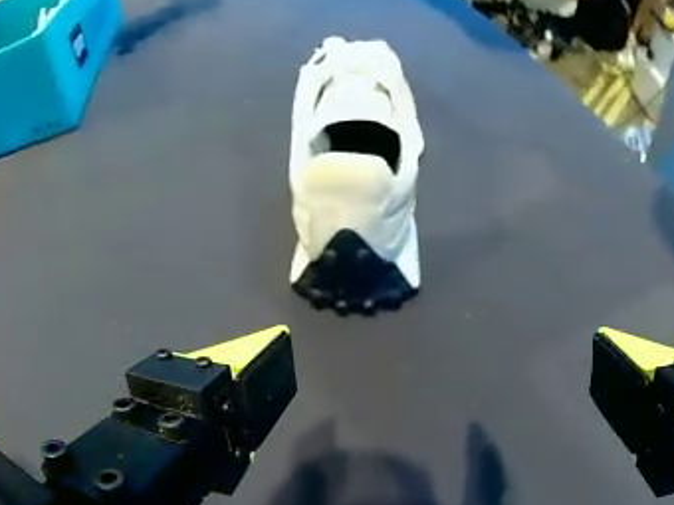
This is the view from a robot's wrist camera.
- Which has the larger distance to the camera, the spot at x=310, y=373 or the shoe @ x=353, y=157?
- The spot at x=310, y=373 sits farther back.
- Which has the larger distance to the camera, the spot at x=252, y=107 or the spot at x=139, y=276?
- The spot at x=252, y=107 sits farther back.
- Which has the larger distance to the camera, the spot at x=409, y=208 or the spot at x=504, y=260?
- The spot at x=504, y=260 sits farther back.
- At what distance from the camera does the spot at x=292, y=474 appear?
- I'd estimate 23.8 centimetres.
